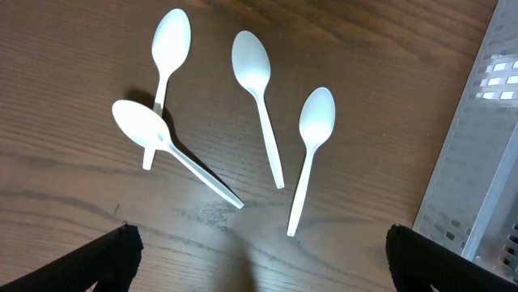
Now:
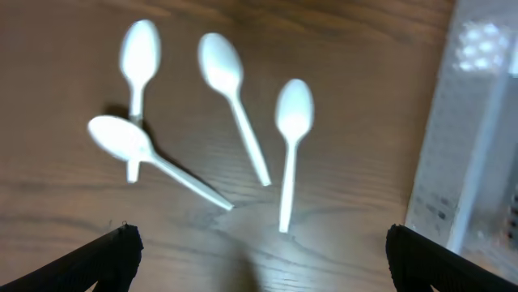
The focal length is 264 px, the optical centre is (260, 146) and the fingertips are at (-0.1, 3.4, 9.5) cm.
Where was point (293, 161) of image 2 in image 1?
[309, 168]
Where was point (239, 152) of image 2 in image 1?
[257, 151]
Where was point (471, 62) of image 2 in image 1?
[496, 94]
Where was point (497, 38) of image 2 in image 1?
out of view
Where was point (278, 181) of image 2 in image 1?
[291, 185]
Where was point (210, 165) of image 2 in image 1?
[226, 161]
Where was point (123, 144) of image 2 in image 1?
[142, 131]
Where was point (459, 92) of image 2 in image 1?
[480, 120]
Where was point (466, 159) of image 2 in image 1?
[485, 185]
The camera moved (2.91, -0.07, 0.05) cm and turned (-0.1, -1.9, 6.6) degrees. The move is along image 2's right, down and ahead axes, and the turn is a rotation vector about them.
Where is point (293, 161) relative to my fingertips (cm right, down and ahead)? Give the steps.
Match in image 1: (309, 168)
Lens distortion: small
With the camera's turn undone = (309, 168) rotated by (0.1, 1.9, -6.6) degrees = (320, 161)
Shift in x = 320 - 293 = 27 px
Pixels from centre = 320 - 260 = 60 px
Depth = (focal length × move right - pixels from centre × move ahead) / shift = (264 × 2.91 - 60 × 0.05) / 27 = (768.24 - 3) / 27 = 765.24 / 27 = 28.3 cm
Right of the camera = (x - centre x) × depth / focal length = (293 - 260) × 28.3 / 264 = 3.5 cm
Down from the camera = (y - centre y) × depth / focal length = (161 - 146) × 28.3 / 264 = 1.6 cm
Offset = (right, down, depth) - fingertips = (3.5, 1.6, 28.3) - (-0.1, 3.4, 9.5) = (3.6, -1.8, 18.8) cm
Between the fingers? no
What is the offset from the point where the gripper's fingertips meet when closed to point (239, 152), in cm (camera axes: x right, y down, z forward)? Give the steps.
Match in image 1: (257, 151)
Lens distortion: small
With the camera's turn undone = (257, 151) rotated by (0.1, 1.9, -6.6) degrees = (266, 150)
Shift in x = 266 - 239 = 27 px
Pixels from centre = 266 - 260 = 6 px
Depth = (focal length × move right - pixels from centre × move ahead) / shift = (264 × 2.91 - 6 × 0.05) / 27 = (768.24 - 0.3) / 27 = 767.94 / 27 = 28.4 cm
Right of the camera = (x - centre x) × depth / focal length = (239 - 260) × 28.4 / 264 = -2.3 cm
Down from the camera = (y - centre y) × depth / focal length = (152 - 146) × 28.4 / 264 = 0.6 cm
Offset = (right, down, depth) - fingertips = (-2.3, 0.6, 28.4) - (-0.1, 3.4, 9.5) = (-2.2, -2.8, 18.9) cm
Between the fingers? no
